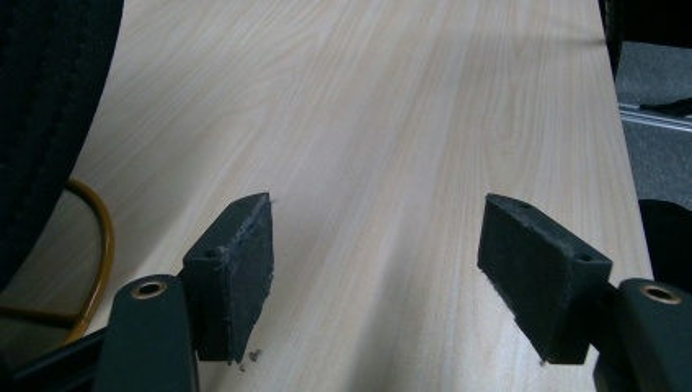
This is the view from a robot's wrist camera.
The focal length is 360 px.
Question: I want to know how far the spot at (500, 162) is from the camera. In mm, please. Tell me briefly.
Answer: About 211 mm from the camera.

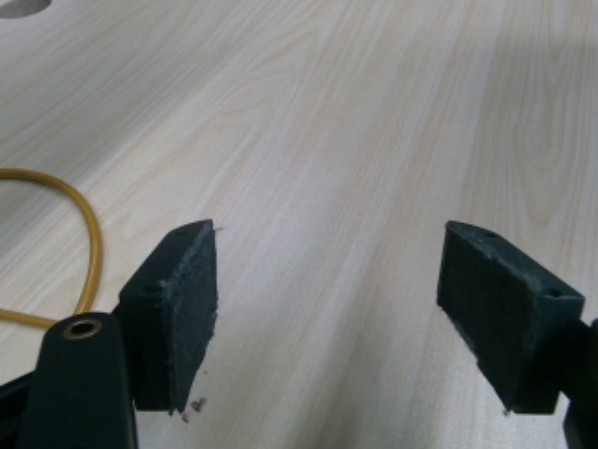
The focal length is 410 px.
Question: I want to know how far the spot at (382, 277) is from the camera. In mm, please. Tell me briefly.
Answer: About 177 mm from the camera.

